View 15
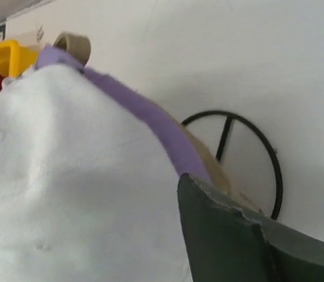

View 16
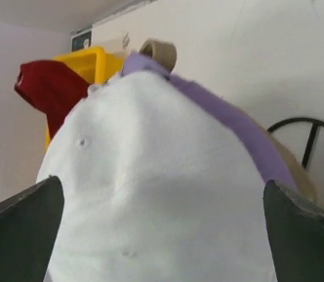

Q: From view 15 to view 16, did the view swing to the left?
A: Yes.
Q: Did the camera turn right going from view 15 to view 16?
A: No.
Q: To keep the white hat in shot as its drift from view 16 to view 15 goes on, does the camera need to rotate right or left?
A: Left.
